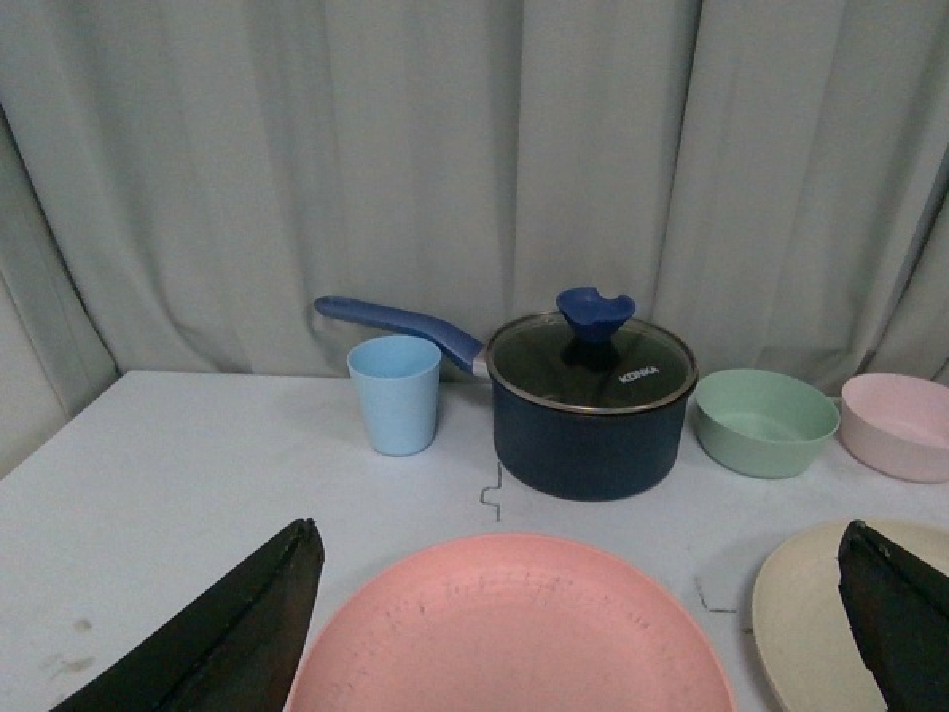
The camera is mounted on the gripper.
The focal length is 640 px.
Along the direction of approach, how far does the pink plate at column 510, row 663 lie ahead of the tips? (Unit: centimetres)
16.6 cm

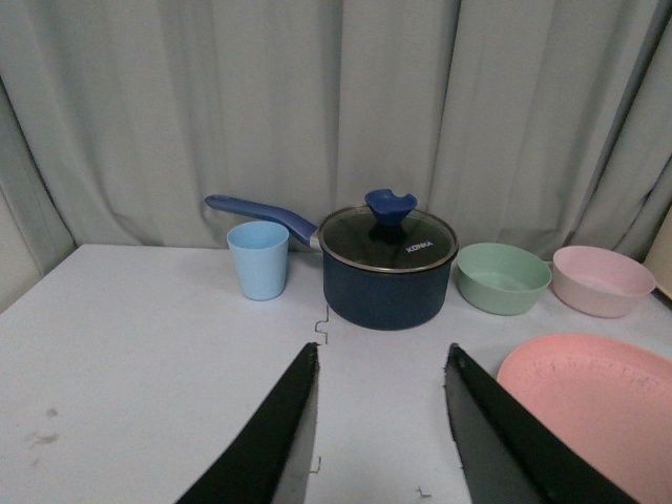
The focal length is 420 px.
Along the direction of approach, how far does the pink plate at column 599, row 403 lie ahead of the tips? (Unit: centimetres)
19.9 cm

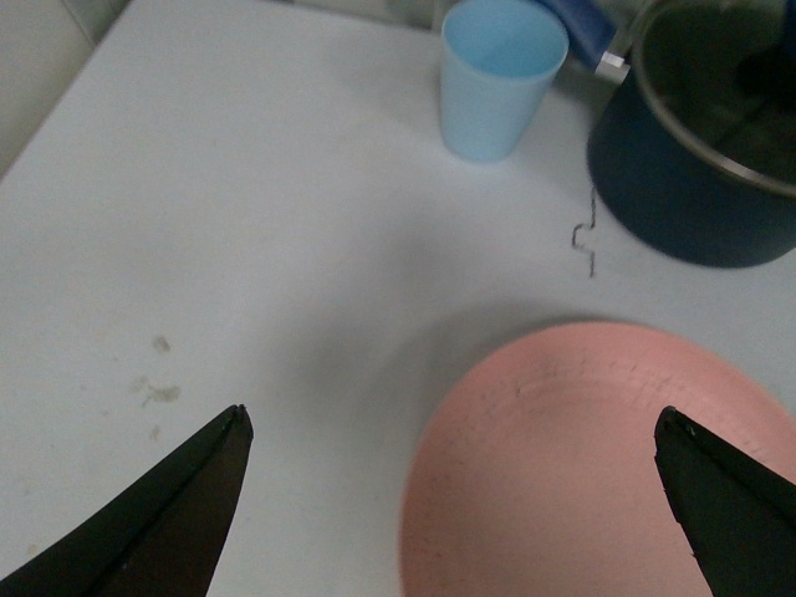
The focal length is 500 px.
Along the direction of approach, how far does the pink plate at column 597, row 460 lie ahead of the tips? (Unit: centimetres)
11.6 cm

